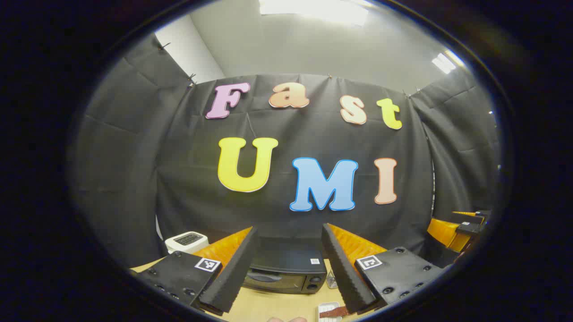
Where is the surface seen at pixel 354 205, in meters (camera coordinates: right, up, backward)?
(0.371, -0.251, -0.689)

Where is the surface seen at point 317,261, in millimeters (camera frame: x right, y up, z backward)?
(115, -406, -410)

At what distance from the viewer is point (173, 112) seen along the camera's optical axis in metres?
0.81

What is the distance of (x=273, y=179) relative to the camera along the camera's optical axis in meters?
0.72

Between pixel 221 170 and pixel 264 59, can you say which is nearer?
pixel 221 170

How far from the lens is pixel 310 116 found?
0.79m

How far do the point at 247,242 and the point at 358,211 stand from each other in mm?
748

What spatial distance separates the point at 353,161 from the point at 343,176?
0.12 metres

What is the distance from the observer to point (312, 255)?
1.518 feet

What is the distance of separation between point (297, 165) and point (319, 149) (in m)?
0.15

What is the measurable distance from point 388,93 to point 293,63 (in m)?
1.62

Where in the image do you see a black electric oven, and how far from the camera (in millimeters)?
[286, 268], 363 millimeters

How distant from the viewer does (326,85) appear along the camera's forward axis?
0.82m

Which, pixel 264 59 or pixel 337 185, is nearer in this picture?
pixel 337 185

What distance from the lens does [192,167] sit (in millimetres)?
738

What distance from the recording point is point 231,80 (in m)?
0.94

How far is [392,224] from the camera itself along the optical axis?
0.66 metres
